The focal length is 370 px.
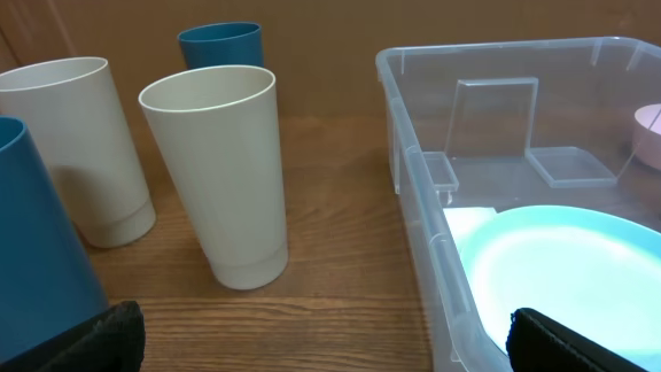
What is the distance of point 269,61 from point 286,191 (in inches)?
9.49

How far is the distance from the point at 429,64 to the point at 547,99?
14.3 cm

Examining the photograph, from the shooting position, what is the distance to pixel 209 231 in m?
0.275

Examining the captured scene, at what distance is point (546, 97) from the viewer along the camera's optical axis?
0.423 metres

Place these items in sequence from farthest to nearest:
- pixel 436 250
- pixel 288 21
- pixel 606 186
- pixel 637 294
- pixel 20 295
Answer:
pixel 288 21 > pixel 606 186 > pixel 637 294 > pixel 20 295 > pixel 436 250

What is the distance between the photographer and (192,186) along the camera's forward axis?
0.821ft

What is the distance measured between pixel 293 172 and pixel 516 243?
0.266 meters

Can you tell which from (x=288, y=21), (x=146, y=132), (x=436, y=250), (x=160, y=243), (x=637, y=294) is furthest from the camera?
(x=146, y=132)

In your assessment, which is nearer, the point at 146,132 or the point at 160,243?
the point at 160,243

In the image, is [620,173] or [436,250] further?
[620,173]

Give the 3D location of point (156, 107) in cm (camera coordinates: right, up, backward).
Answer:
(-12.0, 5.4, -25.6)

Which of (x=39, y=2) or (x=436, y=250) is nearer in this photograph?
(x=436, y=250)

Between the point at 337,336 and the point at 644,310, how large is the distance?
217 millimetres

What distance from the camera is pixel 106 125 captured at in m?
0.314

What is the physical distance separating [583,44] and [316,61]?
340 mm

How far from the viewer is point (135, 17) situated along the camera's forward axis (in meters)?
0.543

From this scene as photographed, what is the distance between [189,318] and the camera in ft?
0.963

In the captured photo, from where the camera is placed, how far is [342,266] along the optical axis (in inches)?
13.04

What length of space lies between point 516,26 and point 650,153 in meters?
0.251

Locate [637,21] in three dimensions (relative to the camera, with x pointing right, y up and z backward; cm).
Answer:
(43.1, 23.1, -52.2)

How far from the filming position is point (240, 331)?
0.924ft

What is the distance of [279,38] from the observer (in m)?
0.550

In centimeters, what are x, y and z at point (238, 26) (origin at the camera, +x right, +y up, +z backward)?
(-10.8, 18.5, -43.4)
